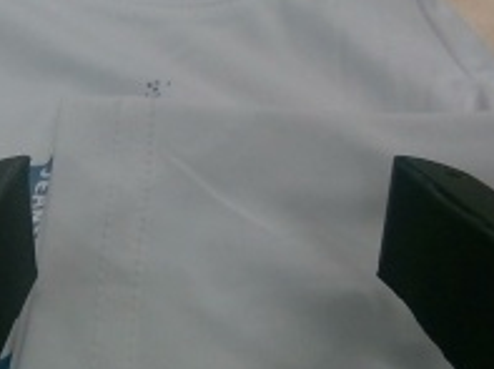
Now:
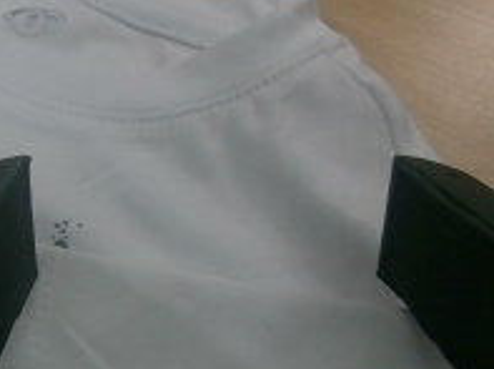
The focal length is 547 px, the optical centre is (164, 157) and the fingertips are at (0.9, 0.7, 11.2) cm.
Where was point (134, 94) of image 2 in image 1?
out of view
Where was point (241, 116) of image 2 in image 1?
out of view
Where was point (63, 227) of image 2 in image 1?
[155, 86]
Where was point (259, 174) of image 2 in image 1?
[312, 37]
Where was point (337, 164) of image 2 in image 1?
[377, 24]
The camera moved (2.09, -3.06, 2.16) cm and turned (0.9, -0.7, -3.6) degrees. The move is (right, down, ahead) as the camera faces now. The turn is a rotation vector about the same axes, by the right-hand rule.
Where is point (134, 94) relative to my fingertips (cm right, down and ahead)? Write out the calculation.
In image 1: out of view, so can't triangulate
Depth by eye ~ 13.6 cm
Right of the camera = (x - centre x) * depth / focal length = (134 - 164) * 13.6 / 547 = -0.7 cm
Down from the camera = (y - centre y) * depth / focal length = (94 - 157) * 13.6 / 547 = -1.6 cm
From the fingertips = (right, down, depth) - fingertips = (-0.7, -1.6, 13.6) - (0.9, 0.7, 11.2) = (-1.6, -2.3, 2.4) cm
Between the fingers? no
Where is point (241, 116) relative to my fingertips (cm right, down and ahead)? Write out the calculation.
In image 1: out of view, so can't triangulate
Depth by eye ~ 12.6 cm
Right of the camera = (x - centre x) * depth / focal length = (241 - 164) * 12.6 / 547 = 1.8 cm
Down from the camera = (y - centre y) * depth / focal length = (116 - 157) * 12.6 / 547 = -0.9 cm
From the fingertips = (right, down, depth) - fingertips = (1.8, -0.9, 12.6) - (0.9, 0.7, 11.2) = (0.9, -1.6, 1.4) cm
Between the fingers? no
